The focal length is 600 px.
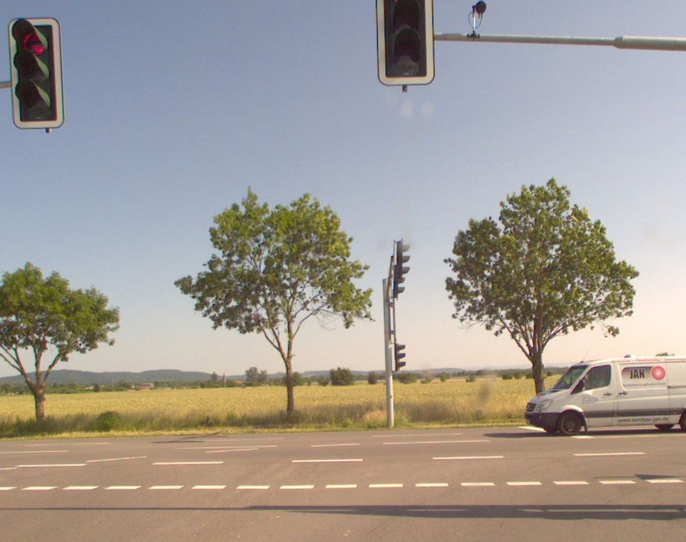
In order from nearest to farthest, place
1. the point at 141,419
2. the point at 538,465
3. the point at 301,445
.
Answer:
the point at 538,465
the point at 301,445
the point at 141,419

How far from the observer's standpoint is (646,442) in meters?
14.3

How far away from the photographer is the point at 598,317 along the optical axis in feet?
96.2

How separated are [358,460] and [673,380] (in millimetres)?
10710

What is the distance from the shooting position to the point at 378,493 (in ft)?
26.5

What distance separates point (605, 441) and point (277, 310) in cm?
2522

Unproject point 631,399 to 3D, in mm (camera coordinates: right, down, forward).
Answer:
(8516, 3705, 17041)

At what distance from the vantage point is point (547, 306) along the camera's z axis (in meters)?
31.6

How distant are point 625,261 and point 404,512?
29.7 m

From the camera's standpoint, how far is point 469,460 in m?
11.7

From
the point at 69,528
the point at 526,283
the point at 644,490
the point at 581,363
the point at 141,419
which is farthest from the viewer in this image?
the point at 141,419

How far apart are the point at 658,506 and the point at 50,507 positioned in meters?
7.68

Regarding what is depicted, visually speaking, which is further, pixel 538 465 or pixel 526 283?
pixel 526 283

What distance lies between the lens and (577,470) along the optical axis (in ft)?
32.5

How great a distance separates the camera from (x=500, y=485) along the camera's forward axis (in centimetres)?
843

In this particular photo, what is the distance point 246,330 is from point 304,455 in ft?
81.9

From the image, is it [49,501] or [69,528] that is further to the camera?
[49,501]

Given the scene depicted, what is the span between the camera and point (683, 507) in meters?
6.61

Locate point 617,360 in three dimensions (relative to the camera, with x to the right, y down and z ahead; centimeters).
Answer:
(816, 260, 1740)

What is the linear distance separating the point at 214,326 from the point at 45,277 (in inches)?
366

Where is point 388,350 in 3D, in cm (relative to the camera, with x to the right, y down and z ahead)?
(192, 328, 2483)

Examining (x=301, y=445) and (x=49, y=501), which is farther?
(x=301, y=445)

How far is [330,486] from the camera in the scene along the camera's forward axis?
884 centimetres
